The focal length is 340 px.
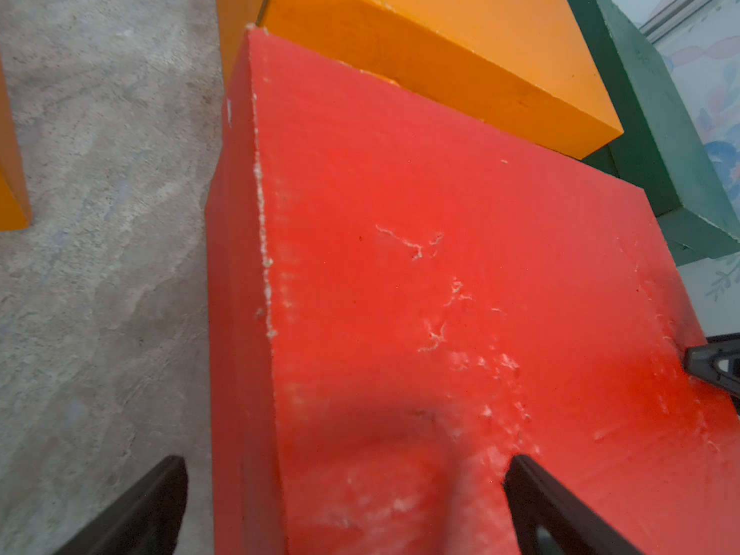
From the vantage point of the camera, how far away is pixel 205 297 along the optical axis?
188mm

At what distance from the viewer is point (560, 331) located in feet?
0.540

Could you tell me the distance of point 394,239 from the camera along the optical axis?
0.399 feet

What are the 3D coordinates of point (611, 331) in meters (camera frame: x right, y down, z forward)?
(0.132, 0.028, 0.194)

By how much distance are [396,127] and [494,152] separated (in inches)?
2.66

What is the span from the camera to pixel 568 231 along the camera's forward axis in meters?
0.202

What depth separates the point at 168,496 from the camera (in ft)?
0.267

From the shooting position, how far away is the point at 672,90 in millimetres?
558

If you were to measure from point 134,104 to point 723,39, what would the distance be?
0.863 metres

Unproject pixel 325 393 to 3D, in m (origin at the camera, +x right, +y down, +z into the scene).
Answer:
(-0.012, 0.029, 0.090)

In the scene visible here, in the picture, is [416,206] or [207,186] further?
[207,186]

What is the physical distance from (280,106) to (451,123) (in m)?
0.091

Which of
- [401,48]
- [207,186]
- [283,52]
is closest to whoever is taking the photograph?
[283,52]

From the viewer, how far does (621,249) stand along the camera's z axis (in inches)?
9.40

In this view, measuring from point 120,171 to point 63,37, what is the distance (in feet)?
0.279

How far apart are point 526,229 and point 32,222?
24.5 centimetres

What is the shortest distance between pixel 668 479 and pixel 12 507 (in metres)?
0.298

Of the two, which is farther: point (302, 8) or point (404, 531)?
point (302, 8)

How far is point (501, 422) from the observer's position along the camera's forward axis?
4.86 inches

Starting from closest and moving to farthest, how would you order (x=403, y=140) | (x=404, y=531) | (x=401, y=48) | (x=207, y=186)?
(x=404, y=531) < (x=403, y=140) < (x=401, y=48) < (x=207, y=186)

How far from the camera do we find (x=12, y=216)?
139 mm

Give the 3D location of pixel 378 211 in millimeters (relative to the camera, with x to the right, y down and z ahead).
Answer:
(3, -22, 121)
